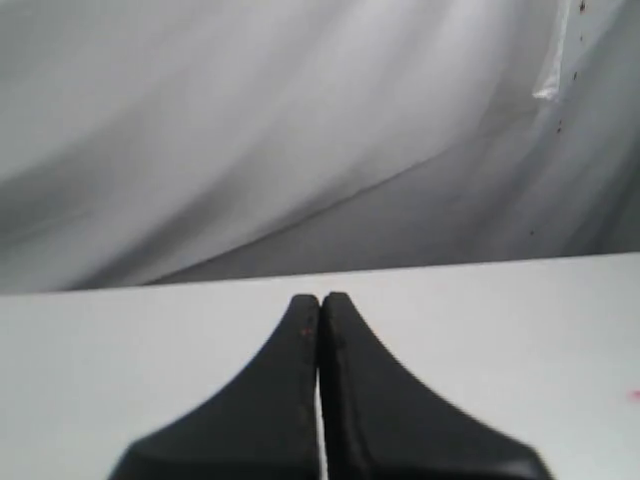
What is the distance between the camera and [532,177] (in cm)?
112.6

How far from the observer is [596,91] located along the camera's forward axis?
1043mm

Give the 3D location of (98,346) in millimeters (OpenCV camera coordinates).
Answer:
(-286, 136, 647)

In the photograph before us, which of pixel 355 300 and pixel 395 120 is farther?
pixel 395 120

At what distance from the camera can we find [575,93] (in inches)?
40.74

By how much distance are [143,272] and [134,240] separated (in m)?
0.078

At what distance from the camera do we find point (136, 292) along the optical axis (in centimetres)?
75.5

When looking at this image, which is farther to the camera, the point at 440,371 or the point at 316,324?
the point at 440,371

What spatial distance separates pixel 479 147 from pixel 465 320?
489 millimetres

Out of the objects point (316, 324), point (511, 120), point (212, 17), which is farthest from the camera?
point (511, 120)

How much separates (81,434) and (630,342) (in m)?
0.672

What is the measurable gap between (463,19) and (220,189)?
55.3 centimetres

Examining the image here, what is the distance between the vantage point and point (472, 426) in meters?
0.064

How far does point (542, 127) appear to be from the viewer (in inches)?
41.74

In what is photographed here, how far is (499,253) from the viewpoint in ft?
3.996

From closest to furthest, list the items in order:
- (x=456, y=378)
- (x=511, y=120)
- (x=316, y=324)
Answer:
(x=316, y=324) < (x=456, y=378) < (x=511, y=120)

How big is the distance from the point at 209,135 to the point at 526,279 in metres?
0.596

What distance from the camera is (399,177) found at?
3.427 feet

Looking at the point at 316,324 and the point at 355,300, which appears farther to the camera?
the point at 355,300

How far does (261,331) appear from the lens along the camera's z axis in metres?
0.675

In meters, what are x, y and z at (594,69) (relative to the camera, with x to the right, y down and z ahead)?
(0.566, -0.351, 1.014)

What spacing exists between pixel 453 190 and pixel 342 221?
25.9 centimetres

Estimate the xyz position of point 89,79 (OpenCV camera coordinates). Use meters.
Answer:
(-0.376, -0.262, 0.799)
